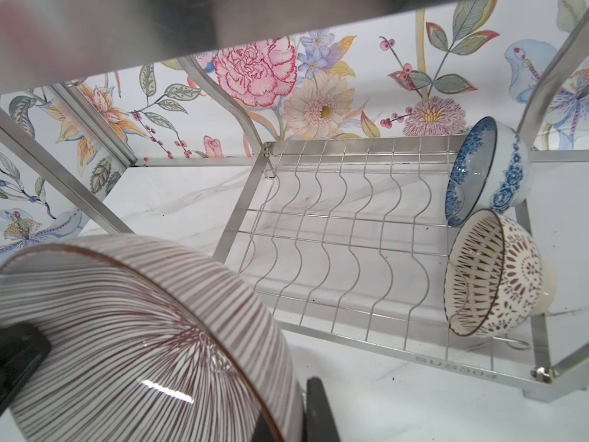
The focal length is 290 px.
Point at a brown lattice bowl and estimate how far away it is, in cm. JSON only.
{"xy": [499, 286], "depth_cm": 22.1}
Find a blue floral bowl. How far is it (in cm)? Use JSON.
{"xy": [490, 178], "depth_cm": 28.0}
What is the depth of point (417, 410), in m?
0.299
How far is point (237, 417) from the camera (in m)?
0.116
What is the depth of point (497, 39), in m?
0.371
